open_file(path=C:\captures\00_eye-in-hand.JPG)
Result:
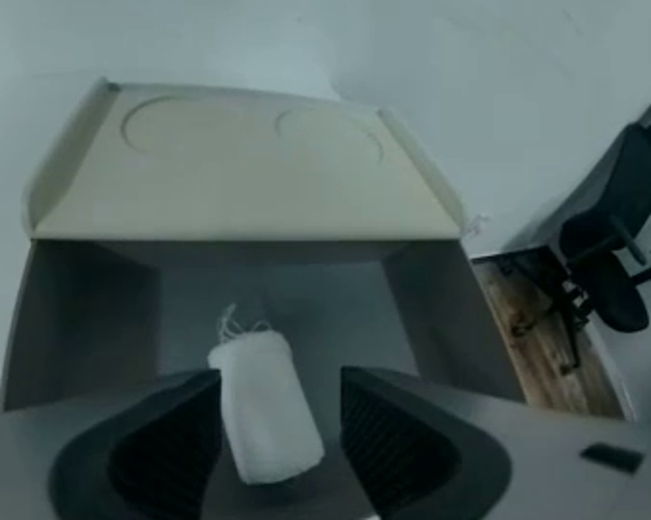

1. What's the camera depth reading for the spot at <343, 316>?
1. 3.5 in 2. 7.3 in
2
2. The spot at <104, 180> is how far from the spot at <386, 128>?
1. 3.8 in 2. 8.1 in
2
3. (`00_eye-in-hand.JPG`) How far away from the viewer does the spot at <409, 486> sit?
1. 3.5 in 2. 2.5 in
2
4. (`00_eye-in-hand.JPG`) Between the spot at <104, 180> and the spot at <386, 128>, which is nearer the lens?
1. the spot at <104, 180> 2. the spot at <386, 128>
1
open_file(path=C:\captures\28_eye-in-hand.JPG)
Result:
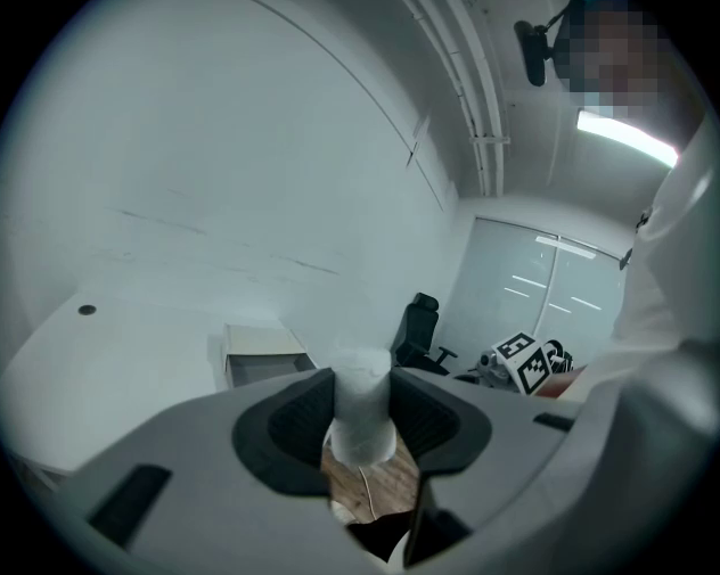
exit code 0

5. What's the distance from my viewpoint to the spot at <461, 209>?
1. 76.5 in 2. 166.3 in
1
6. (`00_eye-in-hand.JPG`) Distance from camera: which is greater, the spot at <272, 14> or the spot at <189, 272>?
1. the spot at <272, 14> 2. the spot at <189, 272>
1
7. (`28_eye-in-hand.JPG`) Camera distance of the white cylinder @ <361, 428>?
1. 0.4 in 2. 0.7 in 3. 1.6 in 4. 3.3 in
4
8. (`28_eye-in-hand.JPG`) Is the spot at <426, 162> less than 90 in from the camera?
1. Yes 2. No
1
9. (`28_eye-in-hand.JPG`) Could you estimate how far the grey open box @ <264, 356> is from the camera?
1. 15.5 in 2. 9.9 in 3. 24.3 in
1
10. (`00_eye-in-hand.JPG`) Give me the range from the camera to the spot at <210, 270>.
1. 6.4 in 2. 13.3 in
1
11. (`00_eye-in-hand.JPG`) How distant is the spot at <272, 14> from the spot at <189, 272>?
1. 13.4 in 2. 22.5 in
1
